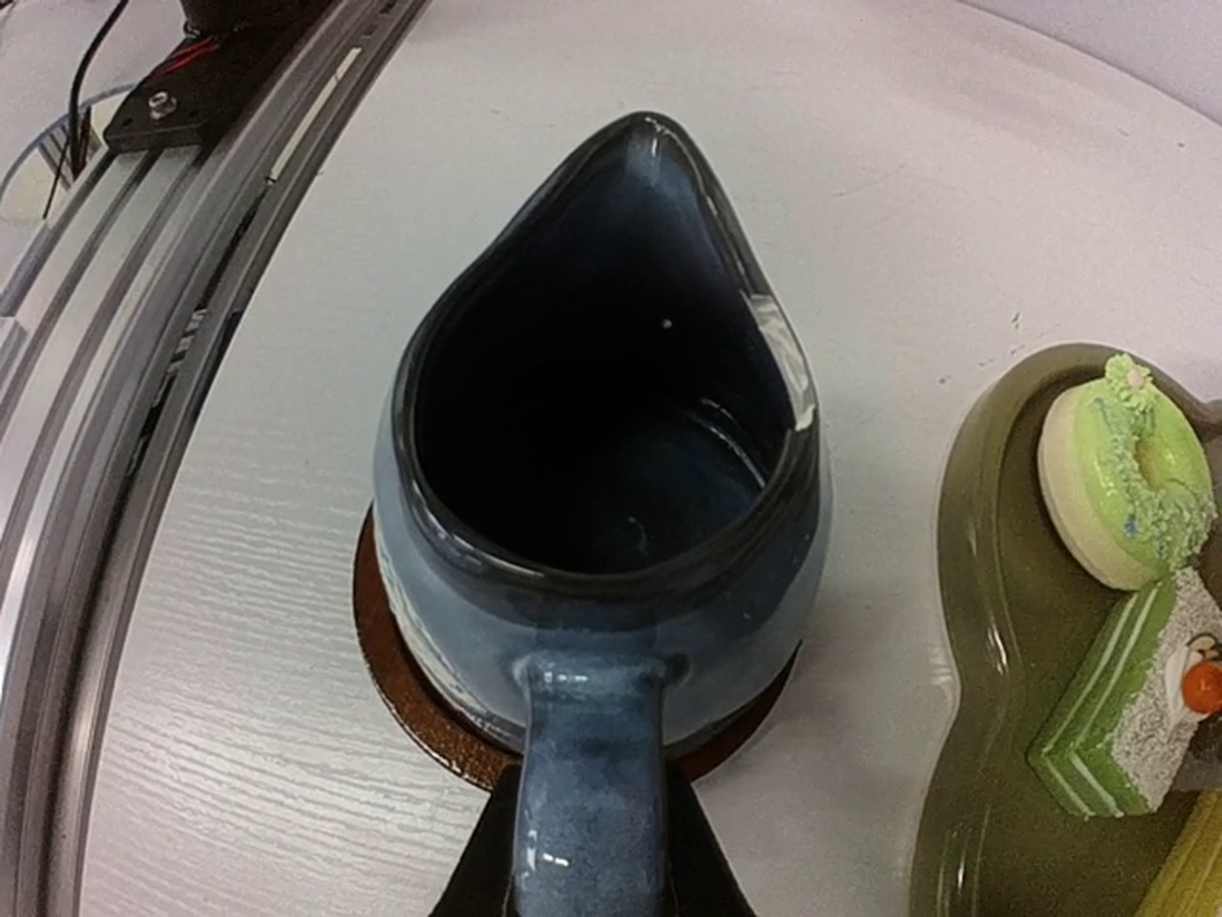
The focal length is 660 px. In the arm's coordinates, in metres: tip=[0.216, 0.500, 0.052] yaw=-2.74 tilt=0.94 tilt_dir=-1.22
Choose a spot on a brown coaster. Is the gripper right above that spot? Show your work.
Brown coaster: at (403, 686)
Where the gripper would land: (593, 794)
Gap right in the picture ~ -0.041 m
Gap up in the picture ~ 0.022 m
Picture right, in the arm's axes = (cos(yaw), sin(yaw)) = (cos(-2.74), sin(-2.74)) = (-0.920, -0.391)
Picture up, in the arm's axes = (-sin(yaw), cos(yaw)) = (0.391, -0.920)
Move = gap right * picture right + gap up * picture up = -0.041 * (-0.920, -0.391) + 0.022 * (0.391, -0.920) = (0.046, -0.004) m
Goal = tip + move = (0.216, 0.500) + (0.046, -0.004) = (0.262, 0.496) m
Length of the move = sqrt(0.046**2 + (-0.004)**2) = 0.046 m
Lined up (within 0.02 m)? 0.046 >= 0.02, so no
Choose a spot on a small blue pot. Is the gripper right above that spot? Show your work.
Small blue pot: at (600, 438)
Where the gripper would land: (593, 794)
Gap right in the picture ~ 0.003 m
Gap up in the picture ~ 0.071 m
Picture right, in the arm's axes = (cos(yaw), sin(yaw)) = (cos(-2.74), sin(-2.74)) = (-0.920, -0.391)
Picture up, in the arm's axes = (-sin(yaw), cos(yaw)) = (0.391, -0.920)
Move = gap right * picture right + gap up * picture up = 0.003 * (-0.920, -0.391) + 0.071 * (0.391, -0.920) = (0.025, -0.066) m
Goal = tip + move = (0.216, 0.500) + (0.025, -0.066) = (0.241, 0.434) m
Length of the move = sqrt(0.025**2 + (-0.066)**2) = 0.071 m
Lined up (within 0.02 m)? 0.071 >= 0.02, so no
